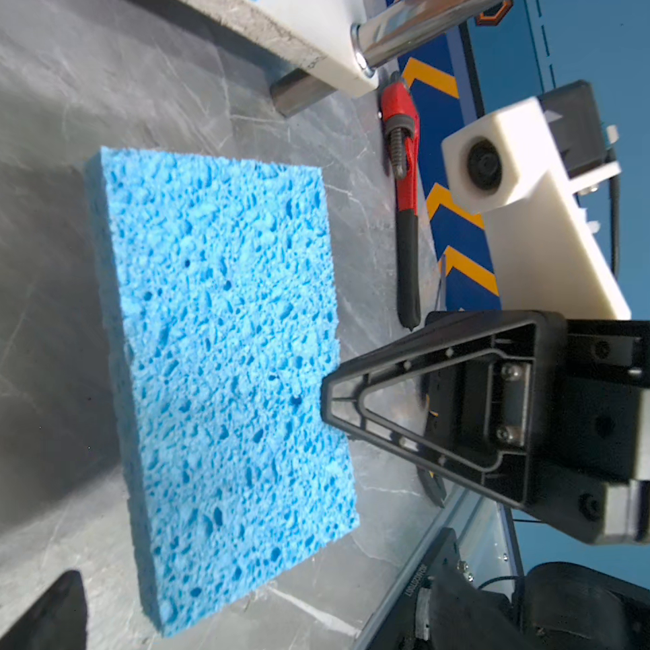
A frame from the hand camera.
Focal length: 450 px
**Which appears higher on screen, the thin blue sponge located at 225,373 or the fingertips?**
The thin blue sponge located at 225,373.

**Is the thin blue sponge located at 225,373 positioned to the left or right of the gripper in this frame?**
Left.

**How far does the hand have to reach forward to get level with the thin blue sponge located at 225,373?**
Roughly 59 millimetres.

